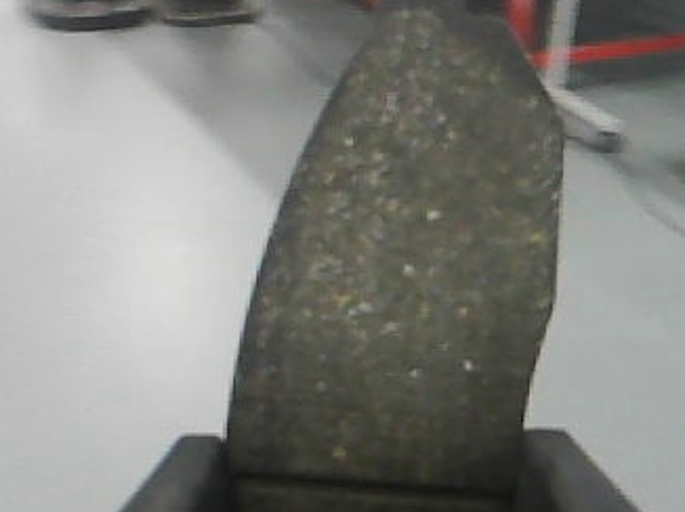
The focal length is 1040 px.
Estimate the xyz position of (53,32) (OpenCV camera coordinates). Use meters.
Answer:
(-0.925, -0.718, 3.337)

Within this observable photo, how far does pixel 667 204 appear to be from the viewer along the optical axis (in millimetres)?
2516

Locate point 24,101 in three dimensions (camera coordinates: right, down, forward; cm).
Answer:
(-85.9, -41.8, 281.8)

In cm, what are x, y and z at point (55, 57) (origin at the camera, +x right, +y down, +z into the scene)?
(-86.0, -59.7, 312.6)

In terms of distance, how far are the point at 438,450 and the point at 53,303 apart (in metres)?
1.939

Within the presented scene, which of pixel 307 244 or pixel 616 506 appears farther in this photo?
pixel 307 244

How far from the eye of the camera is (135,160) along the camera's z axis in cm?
255.8

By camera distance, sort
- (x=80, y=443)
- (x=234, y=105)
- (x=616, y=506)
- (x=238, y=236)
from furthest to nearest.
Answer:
1. (x=234, y=105)
2. (x=238, y=236)
3. (x=80, y=443)
4. (x=616, y=506)

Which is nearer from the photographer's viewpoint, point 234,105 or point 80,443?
point 80,443

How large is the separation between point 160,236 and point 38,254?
0.834ft

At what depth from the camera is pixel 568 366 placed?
192.0cm

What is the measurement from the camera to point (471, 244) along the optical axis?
0.163 metres

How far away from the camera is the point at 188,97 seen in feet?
9.597

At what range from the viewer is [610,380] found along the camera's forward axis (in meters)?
1.887

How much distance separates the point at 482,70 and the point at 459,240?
0.102 ft

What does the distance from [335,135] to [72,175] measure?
238.4 centimetres

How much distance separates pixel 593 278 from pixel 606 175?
531 millimetres

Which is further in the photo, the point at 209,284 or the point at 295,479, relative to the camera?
the point at 209,284

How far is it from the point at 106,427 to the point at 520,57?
1.602 metres

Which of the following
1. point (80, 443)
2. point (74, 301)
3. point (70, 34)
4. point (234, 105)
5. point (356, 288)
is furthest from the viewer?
point (70, 34)

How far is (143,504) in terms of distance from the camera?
0.356 feet

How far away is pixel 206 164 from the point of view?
2.563 m

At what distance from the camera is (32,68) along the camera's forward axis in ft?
9.988
